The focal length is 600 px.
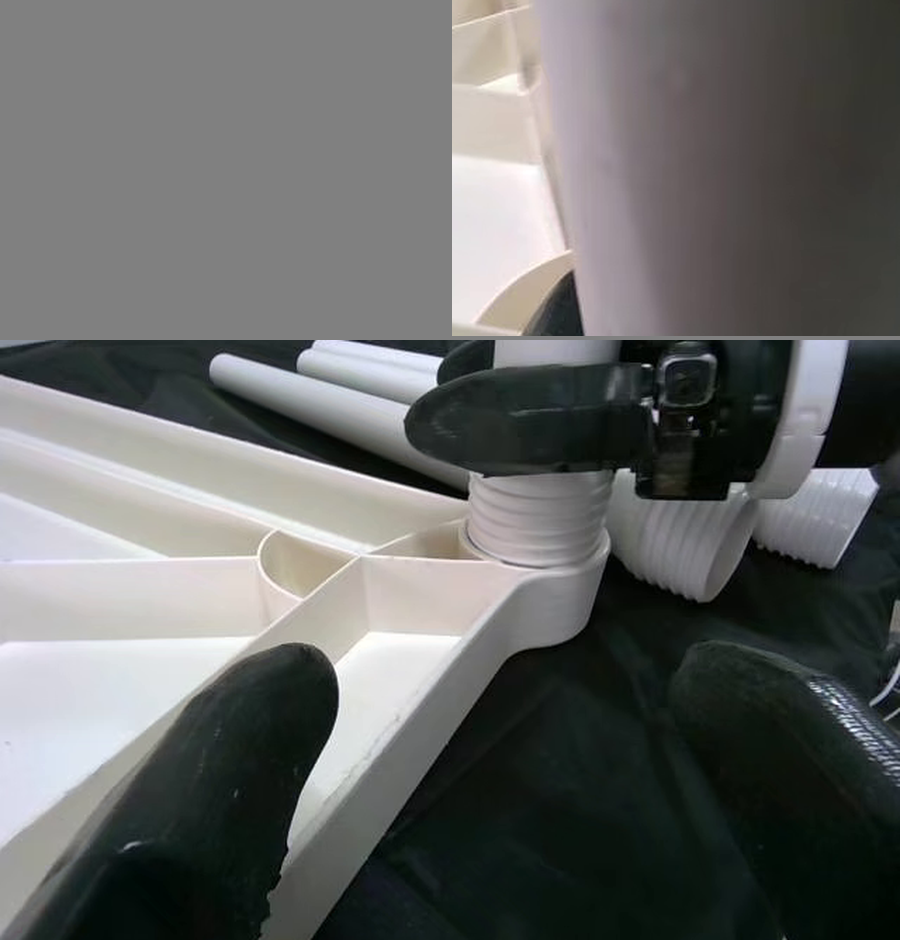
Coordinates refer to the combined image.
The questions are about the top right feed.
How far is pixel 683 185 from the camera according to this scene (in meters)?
0.051

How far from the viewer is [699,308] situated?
54 millimetres

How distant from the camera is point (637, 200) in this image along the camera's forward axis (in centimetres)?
5.3

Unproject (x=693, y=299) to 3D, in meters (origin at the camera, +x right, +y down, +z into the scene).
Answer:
(0.002, 0.012, 0.054)

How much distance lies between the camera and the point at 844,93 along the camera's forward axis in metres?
0.045

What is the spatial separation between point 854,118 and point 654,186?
0.058 ft

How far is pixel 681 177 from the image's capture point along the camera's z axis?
0.051 meters

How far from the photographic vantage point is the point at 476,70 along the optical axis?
0.304 metres

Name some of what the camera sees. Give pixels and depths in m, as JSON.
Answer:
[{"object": "leg", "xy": [823, 186], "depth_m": 0.048}]

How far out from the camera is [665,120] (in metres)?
0.050

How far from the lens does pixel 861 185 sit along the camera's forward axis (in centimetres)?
4.7

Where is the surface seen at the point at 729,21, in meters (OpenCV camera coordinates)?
(0.004, -0.011, 0.045)
